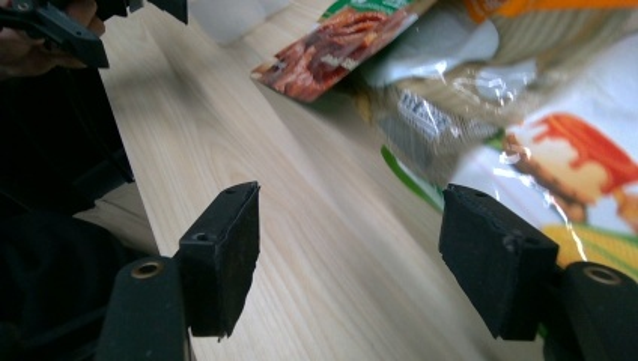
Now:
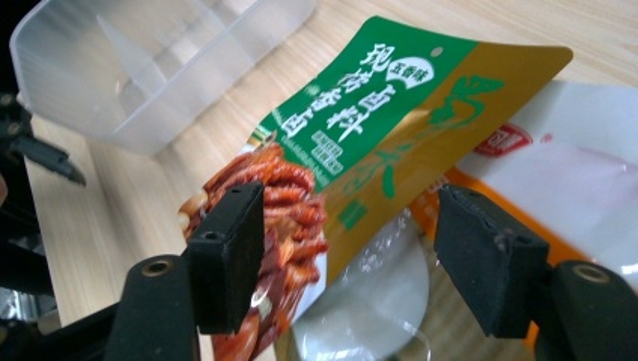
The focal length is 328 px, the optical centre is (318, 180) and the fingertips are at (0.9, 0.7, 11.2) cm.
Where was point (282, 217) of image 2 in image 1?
[358, 37]
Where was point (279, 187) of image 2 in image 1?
[354, 25]
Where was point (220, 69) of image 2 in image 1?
out of view
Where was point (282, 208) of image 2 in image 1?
[358, 33]
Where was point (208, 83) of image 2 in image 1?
out of view
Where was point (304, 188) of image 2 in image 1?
[377, 21]
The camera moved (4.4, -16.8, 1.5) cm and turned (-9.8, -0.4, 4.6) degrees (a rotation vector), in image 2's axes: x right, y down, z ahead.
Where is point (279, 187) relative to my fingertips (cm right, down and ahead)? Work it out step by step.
Match in image 1: (354, 25)
Lens distortion: small
Corrected for the turn = (354, 25) rotated by (9.8, 0.4, -4.6) degrees = (344, -53)
Shift in y = -53 - 187 = -240 px
Pixels from centre = -53 - 180 = -233 px
Depth = (focal length * move down - pixels from centre * move ahead) / shift = (328 * (-16.8) - (-233) * 1.5) / (-240) = (-5510.4 - (-349.5)) / (-240) = -5160.9 / (-240) = 21.5 cm
Right of the camera = (x - centre x) * depth / focal length = (279 - 318) * 21.5 / 328 = -2.6 cm
Down from the camera = (y - centre y) * depth / focal length = (187 - 180) * 21.5 / 328 = 0.5 cm
Offset = (right, down, depth) - fingertips = (-2.6, 0.5, 21.5) - (0.9, 0.7, 11.2) = (-3.5, -0.2, 10.3) cm
Is that point where the fingertips would close? no
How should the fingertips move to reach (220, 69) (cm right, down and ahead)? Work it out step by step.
Match in image 1: out of view, so can't triangulate
Depth by eye ~ 27.0 cm
Right of the camera = (x - centre x) * depth / focal length = (220 - 318) * 27.0 / 328 = -8.1 cm
Down from the camera = (y - centre y) * depth / focal length = (69 - 180) * 27.0 / 328 = -9.1 cm
Offset = (right, down, depth) - fingertips = (-8.1, -9.1, 27.0) - (0.9, 0.7, 11.2) = (-9.0, -9.8, 15.8) cm
Is that point where the fingertips would close? no
